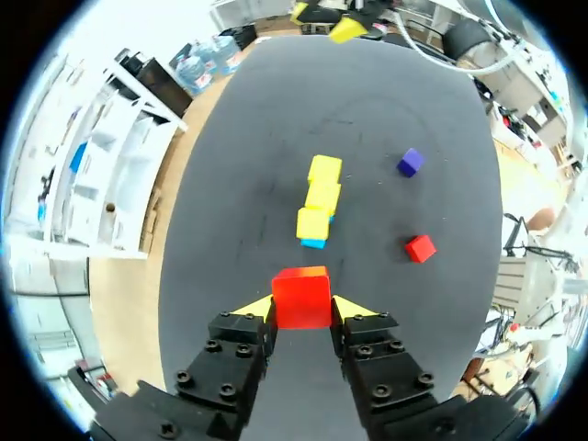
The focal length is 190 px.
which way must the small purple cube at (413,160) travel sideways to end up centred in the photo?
left

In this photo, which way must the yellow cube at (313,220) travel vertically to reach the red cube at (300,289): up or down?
down

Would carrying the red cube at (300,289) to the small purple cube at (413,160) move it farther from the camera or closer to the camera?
farther

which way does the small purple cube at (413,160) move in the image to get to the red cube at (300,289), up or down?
down

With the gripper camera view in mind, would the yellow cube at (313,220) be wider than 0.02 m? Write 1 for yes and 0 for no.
1

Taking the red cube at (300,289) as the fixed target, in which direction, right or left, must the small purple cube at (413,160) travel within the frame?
left

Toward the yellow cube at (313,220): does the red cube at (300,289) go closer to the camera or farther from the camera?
farther

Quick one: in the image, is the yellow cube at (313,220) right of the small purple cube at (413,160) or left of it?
left

